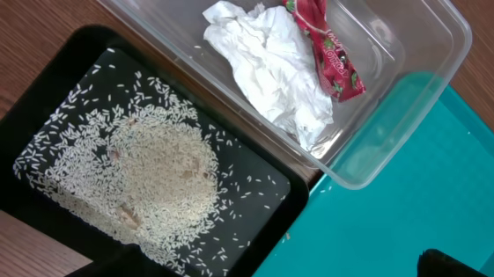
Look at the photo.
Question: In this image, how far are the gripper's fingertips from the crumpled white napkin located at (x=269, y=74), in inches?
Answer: 9.2

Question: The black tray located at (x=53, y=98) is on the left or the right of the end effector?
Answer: left

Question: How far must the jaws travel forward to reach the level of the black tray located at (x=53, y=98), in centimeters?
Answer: 20.6

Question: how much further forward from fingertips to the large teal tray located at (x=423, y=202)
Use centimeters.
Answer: 24.8

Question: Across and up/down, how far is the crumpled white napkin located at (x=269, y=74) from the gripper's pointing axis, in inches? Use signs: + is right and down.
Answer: -0.6, -0.8

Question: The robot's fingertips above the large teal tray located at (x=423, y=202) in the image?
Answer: no

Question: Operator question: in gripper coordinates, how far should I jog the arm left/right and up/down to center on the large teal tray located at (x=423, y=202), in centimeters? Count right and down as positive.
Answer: 18.8, 14.9

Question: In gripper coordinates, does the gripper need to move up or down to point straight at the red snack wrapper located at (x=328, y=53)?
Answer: up

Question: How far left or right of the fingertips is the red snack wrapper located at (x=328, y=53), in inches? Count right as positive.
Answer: 1.8

